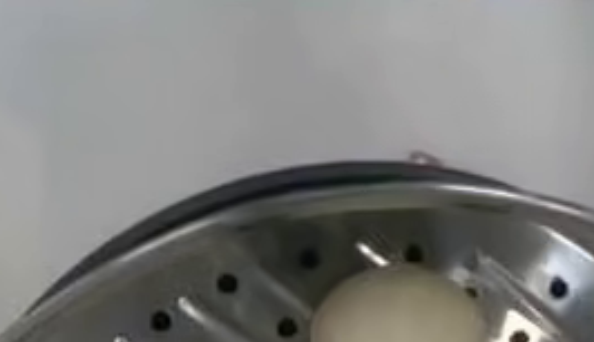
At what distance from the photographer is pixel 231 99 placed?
38.7cm

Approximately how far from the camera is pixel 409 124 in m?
0.393

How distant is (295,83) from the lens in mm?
389

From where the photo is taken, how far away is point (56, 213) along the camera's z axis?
384 mm

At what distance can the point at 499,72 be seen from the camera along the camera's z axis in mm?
394

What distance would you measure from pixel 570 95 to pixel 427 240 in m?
0.199

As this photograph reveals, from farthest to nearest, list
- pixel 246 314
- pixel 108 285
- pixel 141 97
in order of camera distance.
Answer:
1. pixel 141 97
2. pixel 246 314
3. pixel 108 285

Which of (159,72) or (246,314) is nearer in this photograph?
(246,314)

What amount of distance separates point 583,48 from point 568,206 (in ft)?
0.837

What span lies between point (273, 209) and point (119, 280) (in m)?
0.039

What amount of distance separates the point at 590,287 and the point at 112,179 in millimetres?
242

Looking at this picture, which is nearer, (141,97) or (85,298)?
(85,298)

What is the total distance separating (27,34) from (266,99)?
120 millimetres

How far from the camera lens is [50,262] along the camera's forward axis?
385 millimetres

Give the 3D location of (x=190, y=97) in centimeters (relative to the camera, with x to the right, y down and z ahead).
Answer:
(-5.3, -3.7, 38.6)

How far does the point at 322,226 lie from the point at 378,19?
0.596ft

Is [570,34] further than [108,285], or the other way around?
[570,34]

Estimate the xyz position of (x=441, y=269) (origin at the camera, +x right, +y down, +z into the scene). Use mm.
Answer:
(49, 33, 245)

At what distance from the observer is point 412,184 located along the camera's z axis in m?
0.175

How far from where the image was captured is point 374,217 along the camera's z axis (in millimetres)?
240

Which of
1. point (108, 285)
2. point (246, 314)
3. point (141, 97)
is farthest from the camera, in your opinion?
point (141, 97)

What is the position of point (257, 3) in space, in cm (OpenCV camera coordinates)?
(-1.9, -8.5, 38.6)

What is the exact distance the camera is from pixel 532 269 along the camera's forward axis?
24.6cm
